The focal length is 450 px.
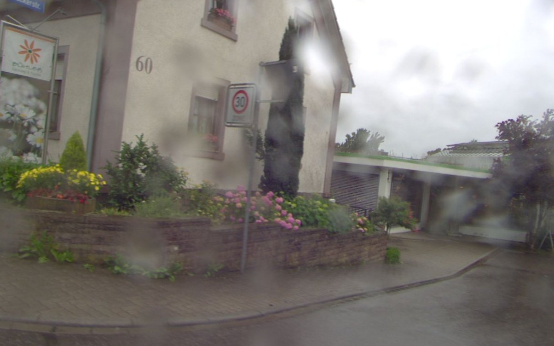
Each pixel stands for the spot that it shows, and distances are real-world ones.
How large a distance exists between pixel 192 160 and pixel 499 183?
56.6 ft

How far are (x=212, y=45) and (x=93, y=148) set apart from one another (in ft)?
11.9

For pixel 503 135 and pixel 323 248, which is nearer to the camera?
pixel 323 248

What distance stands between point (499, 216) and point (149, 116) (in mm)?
23243

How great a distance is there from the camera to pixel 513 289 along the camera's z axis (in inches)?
491

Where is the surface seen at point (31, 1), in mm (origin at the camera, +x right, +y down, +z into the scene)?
(-3434, -2307, 6370)

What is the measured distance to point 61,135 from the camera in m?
9.02

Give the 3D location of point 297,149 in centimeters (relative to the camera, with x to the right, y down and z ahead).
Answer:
(50, -58, 1138)

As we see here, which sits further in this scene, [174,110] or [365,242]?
[365,242]

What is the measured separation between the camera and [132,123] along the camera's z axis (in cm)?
883

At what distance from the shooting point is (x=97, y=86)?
27.1ft

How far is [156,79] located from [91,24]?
151cm

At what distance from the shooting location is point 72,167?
6740 millimetres

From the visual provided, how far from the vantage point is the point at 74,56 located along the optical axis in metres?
8.93

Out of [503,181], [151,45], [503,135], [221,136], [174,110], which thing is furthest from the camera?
[503,135]

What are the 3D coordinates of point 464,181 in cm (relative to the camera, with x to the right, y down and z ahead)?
(1056, 44, 2545)

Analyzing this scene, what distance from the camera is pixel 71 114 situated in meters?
8.92

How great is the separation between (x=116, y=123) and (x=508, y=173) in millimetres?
19568

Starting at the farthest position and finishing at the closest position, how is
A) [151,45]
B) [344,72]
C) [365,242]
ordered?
1. [344,72]
2. [365,242]
3. [151,45]

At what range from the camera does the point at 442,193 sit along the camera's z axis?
83.6 feet

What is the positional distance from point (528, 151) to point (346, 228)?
14.5 metres

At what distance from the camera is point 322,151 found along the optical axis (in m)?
15.1

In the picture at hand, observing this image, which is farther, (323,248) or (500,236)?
(500,236)
